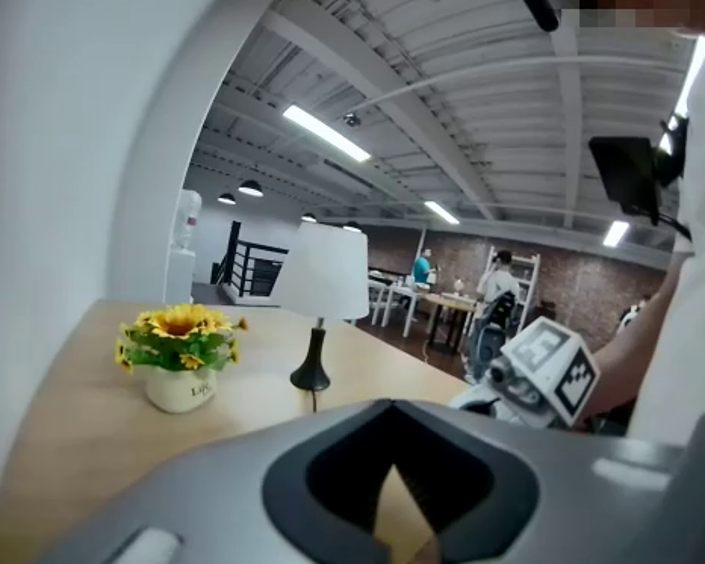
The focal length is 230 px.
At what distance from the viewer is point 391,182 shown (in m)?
4.340

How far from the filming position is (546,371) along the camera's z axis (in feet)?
0.473

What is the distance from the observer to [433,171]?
3.554 meters

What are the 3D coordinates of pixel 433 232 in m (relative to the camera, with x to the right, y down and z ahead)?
(1.761, -1.111, 4.747)

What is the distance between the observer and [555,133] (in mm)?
1653

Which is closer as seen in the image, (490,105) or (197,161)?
(490,105)

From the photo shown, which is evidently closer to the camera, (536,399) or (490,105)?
(536,399)

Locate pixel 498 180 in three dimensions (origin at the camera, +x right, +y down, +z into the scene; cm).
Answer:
(234.7, -169.2, 312.0)

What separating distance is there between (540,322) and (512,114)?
2783 millimetres

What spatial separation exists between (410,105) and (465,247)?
3.162 m

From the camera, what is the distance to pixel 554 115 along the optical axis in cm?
144.7

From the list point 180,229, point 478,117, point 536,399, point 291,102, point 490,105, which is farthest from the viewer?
point 291,102

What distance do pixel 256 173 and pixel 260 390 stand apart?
19.132 ft

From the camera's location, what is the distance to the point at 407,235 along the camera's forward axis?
4.714 meters

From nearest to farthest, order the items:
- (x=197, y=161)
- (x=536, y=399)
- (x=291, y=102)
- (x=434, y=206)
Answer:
(x=536, y=399) → (x=291, y=102) → (x=434, y=206) → (x=197, y=161)

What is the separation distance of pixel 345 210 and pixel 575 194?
4.454m

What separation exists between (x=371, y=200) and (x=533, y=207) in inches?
126.07

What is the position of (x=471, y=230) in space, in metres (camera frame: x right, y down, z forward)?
(2.451, -1.093, 4.311)

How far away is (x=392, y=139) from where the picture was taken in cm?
297.6

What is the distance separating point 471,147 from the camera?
258.1 centimetres

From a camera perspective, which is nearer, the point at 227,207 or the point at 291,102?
the point at 291,102

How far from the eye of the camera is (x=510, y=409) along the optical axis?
0.565 ft

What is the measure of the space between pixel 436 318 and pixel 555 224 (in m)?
3.153
